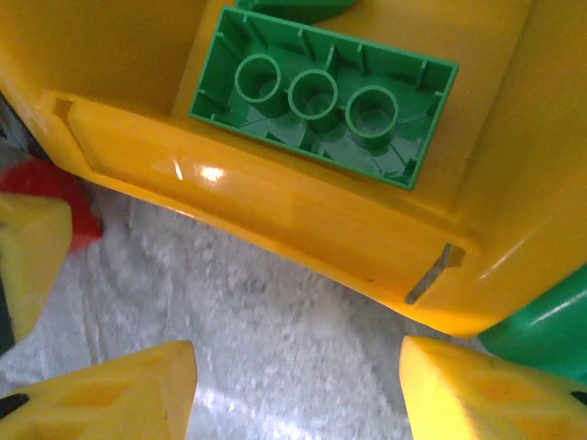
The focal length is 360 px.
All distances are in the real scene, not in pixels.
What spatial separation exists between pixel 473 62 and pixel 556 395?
88mm

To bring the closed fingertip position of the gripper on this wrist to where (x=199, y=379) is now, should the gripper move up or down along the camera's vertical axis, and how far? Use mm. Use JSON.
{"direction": "down", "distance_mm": 23}

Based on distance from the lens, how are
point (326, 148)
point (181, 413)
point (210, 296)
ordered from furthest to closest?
point (210, 296)
point (326, 148)
point (181, 413)

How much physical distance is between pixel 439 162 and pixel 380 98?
0.091 ft

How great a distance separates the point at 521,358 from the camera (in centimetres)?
7.9

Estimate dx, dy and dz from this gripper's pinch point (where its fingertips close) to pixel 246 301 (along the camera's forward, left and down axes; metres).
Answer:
(0.032, 0.018, -0.007)

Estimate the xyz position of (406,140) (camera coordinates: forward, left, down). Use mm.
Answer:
(103, -32, -23)

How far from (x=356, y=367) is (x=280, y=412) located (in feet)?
0.10

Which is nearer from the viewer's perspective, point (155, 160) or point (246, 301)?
point (155, 160)

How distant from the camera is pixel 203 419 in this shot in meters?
0.13

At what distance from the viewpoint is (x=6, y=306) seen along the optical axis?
0.289ft

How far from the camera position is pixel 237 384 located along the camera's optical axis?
0.415ft

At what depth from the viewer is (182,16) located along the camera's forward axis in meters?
0.12

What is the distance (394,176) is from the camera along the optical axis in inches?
3.95

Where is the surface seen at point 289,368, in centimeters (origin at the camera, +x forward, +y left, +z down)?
(12.2, 0.2, 5.1)

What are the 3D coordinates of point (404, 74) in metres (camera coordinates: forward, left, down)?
(0.098, -0.030, -0.040)

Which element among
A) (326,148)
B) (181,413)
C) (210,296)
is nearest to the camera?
(181,413)

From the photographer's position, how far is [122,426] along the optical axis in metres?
0.06

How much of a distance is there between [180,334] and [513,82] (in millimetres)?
131

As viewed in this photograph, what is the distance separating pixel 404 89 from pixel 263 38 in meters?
0.04

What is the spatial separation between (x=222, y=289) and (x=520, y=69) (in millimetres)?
110

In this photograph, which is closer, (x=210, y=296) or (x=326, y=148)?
(x=326, y=148)

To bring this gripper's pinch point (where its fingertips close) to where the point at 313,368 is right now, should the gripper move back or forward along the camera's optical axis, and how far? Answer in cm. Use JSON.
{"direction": "forward", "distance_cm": 2.6}

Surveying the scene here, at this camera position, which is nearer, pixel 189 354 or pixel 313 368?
pixel 189 354

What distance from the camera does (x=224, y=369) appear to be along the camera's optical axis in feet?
0.42

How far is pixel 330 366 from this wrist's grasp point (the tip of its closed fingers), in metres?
0.03

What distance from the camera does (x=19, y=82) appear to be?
8.1cm
